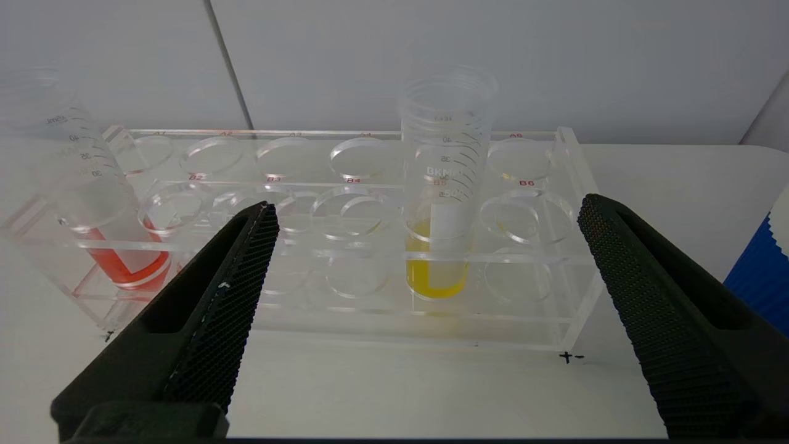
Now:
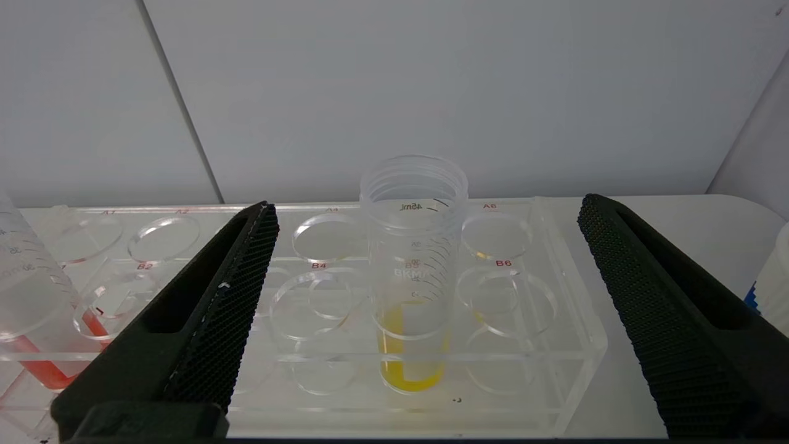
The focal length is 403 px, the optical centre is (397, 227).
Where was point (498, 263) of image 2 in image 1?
[521, 182]
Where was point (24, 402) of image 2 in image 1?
[96, 291]
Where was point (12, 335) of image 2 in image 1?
[87, 228]
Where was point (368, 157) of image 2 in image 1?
[397, 90]
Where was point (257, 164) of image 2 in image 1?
[288, 96]
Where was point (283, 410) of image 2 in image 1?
[317, 312]
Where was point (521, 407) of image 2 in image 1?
[534, 319]
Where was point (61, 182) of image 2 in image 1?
[105, 111]
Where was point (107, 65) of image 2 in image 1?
out of view
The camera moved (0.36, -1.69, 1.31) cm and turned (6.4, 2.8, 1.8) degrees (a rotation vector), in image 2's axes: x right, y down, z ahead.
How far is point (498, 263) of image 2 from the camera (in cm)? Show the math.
Same point in image 1: (521, 182)
Lens distortion: small
With the camera's turn undone = (521, 182) rotated by (-6.4, -2.8, -1.8) degrees = (498, 224)
Disparity in y = 224 − 263 = -39 px
Pixels from centre = 224 − 227 = -3 px
Depth = (focal length × move down − pixels from centre × move ahead) ÷ disparity = (403 × (-1.69) − (-3) × 1.31) ÷ (-39) = (-681.07 − (-3.93)) ÷ (-39) = -677.14 ÷ (-39) = 17.4 cm
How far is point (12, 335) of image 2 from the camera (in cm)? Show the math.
Same point in image 1: (87, 228)
Lens distortion: small
With the camera's turn undone = (87, 228) rotated by (-6.4, -2.8, -1.8) degrees = (53, 285)
Disparity in y = 285 − 335 = -50 px
Pixels from centre = 285 − 227 = 58 px
Depth = (focal length × move down − pixels from centre × move ahead) ÷ disparity = (403 × (-1.69) − 58 × 1.31) ÷ (-50) = (-681.07 − 75.98) ÷ (-50) = -757.05 ÷ (-50) = 15.1 cm
